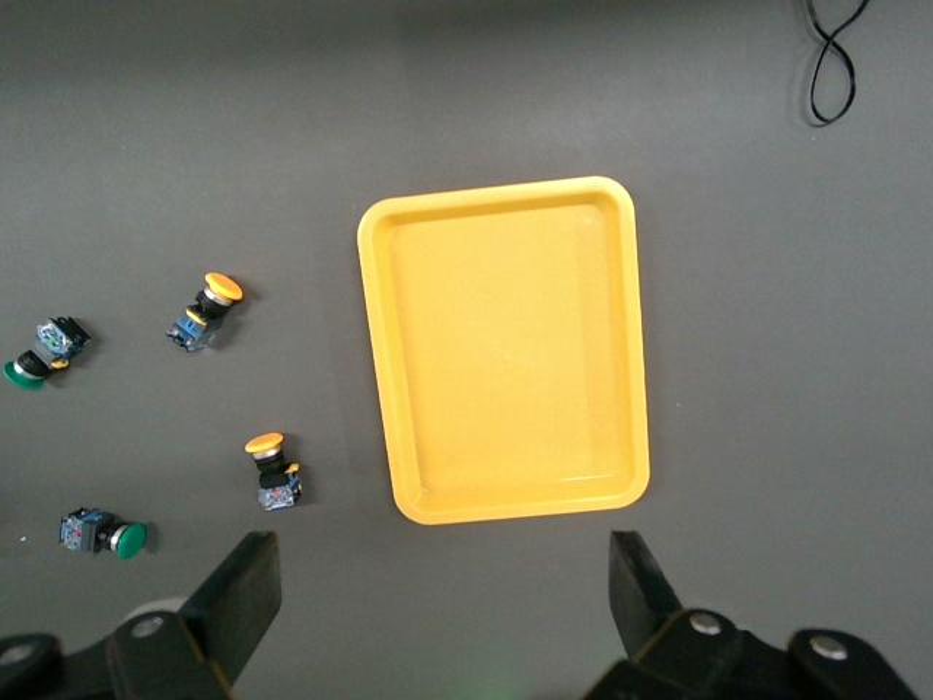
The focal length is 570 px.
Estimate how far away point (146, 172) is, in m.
0.561
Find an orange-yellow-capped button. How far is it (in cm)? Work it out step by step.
Position in the image: (222, 285)
Edges: (206, 278), (242, 296)
Size in pixels = sqrt((242 - 206)^2 + (296 - 278)^2) = 40 px
True size: about 3.8 cm
Depth = focal length * true size / size in pixels = 570 * 3.8 / 40 = 54.1 cm
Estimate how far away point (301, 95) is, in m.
0.543
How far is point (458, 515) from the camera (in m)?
0.585
